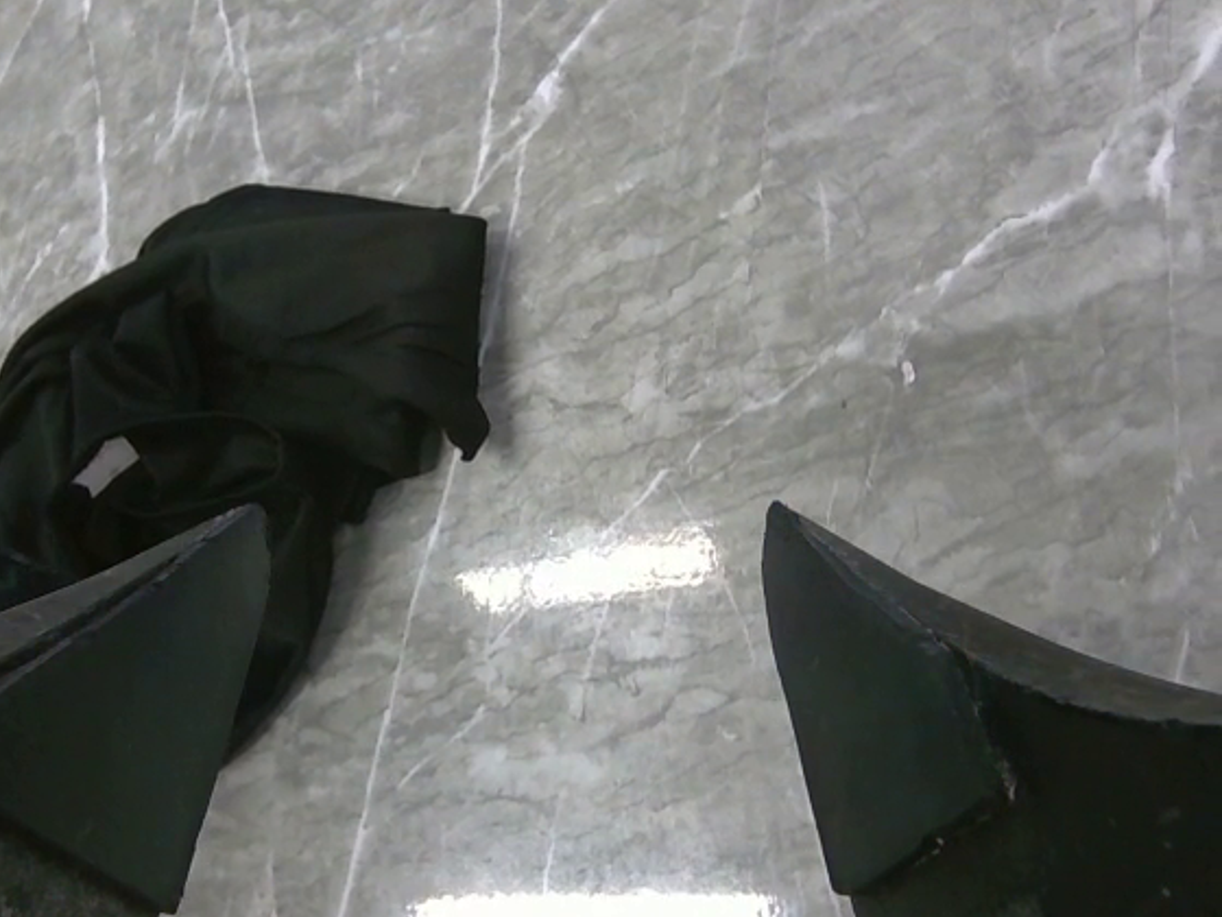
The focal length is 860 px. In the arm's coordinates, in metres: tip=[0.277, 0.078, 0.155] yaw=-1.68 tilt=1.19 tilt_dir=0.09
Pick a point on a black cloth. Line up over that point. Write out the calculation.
Black cloth: at (278, 356)
Going straight down, the gripper lands at: (734, 588)
Gap right in the picture ≈ -0.163 m
Gap up in the picture ≈ 0.092 m
Picture right, in the arm's axes = (cos(yaw), sin(yaw)) = (cos(-1.68), sin(-1.68)) = (-0.109, -0.994)
Picture up, in the arm's axes = (-sin(yaw), cos(yaw)) = (0.994, -0.109)
Move = gap right · picture right + gap up · picture up = -0.163 · (-0.109, -0.994) + 0.092 · (0.994, -0.109) = (0.109, 0.152) m
New position = tip + move = (0.277, 0.078) + (0.109, 0.152) = (0.386, 0.230) m
Length of the move = √(0.109² + 0.152²) = 0.187 m
Lined up to begin with (within 0.02 m)? 0.187 ≥ 0.02, so no
